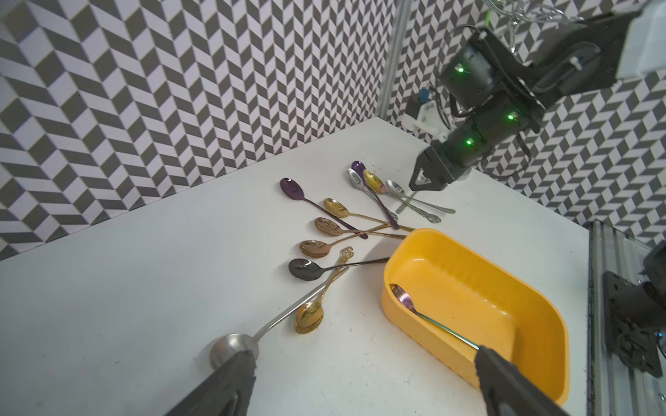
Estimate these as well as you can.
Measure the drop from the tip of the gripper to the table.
The tips are 22.6 centimeters up.
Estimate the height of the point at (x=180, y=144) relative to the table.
It's 8.5 centimeters up.
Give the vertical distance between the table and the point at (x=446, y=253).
It's 4.2 centimeters up.
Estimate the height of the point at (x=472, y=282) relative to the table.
Its height is 2.2 centimeters.
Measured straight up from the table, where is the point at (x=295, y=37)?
Its height is 22.8 centimeters.
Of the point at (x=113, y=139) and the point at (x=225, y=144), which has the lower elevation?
The point at (x=225, y=144) is lower.
